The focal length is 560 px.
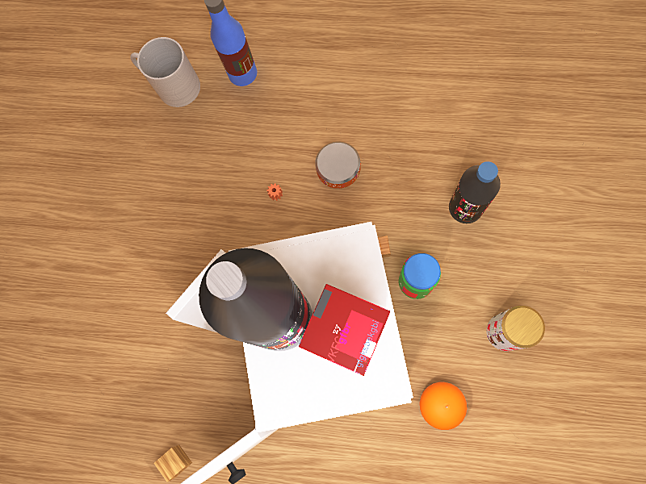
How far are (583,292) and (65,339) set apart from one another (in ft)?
3.105

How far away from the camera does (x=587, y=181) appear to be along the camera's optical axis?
104.0cm

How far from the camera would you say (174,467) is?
0.937m

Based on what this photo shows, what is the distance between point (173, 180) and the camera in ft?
3.609

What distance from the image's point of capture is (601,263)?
1.003 m

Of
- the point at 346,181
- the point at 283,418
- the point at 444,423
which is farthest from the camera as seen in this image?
the point at 346,181

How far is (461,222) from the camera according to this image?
103.5 centimetres

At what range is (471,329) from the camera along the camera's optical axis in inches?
39.07

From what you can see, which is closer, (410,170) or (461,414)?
(461,414)

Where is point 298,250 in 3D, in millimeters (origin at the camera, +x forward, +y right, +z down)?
(775, -34, 12)

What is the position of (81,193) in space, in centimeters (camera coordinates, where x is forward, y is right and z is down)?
(110.8, -47.7, -9.7)

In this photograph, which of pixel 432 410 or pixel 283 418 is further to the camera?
pixel 432 410

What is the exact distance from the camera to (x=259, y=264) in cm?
50.7

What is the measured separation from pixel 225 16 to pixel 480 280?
641 millimetres

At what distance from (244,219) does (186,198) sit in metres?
0.124

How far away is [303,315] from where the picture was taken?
64.0 cm

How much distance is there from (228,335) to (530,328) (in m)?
0.540
